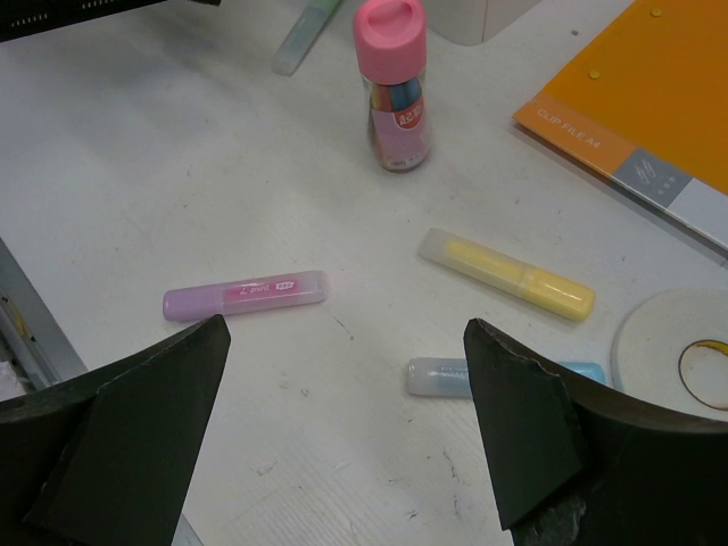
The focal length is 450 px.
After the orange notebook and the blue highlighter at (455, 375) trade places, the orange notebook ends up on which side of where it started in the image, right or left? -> left
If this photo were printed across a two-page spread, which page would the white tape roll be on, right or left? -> right
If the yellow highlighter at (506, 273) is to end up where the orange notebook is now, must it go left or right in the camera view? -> right
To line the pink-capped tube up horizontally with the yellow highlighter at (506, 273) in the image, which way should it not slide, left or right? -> left
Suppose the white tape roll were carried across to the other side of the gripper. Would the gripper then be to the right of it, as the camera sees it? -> yes
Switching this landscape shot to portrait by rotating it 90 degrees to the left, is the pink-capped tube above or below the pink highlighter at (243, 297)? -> above
